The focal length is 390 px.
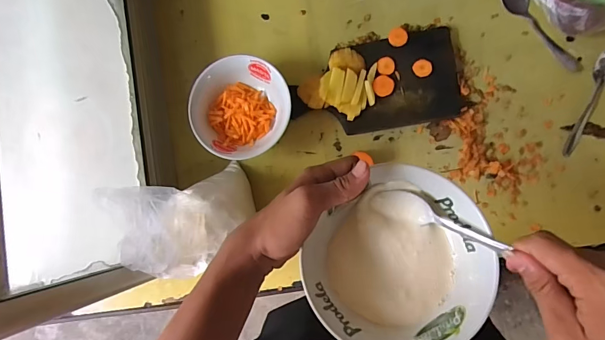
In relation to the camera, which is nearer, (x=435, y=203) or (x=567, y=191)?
(x=435, y=203)

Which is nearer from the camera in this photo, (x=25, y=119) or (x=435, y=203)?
(x=435, y=203)

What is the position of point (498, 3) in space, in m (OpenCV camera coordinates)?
(0.309, -0.262, 0.621)

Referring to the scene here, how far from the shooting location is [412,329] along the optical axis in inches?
13.07

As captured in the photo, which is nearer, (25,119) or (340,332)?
(340,332)

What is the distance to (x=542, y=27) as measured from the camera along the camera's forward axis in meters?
0.62

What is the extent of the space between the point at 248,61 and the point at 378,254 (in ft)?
1.27

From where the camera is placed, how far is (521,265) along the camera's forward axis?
0.29m

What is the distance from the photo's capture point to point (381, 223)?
1.185 ft

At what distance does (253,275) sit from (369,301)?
0.349ft

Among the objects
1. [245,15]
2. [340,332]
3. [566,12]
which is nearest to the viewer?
[340,332]

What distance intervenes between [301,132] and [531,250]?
403 millimetres

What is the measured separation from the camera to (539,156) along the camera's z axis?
592 millimetres

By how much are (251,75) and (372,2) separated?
0.774ft

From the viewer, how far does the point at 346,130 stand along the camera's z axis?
0.62 metres

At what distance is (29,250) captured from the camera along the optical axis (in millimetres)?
589

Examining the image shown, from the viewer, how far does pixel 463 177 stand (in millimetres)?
593

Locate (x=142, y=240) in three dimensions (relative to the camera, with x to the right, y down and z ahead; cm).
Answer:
(-18.5, 8.2, 44.0)

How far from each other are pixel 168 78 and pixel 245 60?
155 millimetres

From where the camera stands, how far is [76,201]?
66.3cm

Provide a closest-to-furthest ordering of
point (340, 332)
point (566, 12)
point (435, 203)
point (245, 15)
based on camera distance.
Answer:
point (340, 332) → point (435, 203) → point (566, 12) → point (245, 15)

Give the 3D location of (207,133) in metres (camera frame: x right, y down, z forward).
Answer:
(-0.150, -0.057, 0.608)

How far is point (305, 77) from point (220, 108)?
146 mm
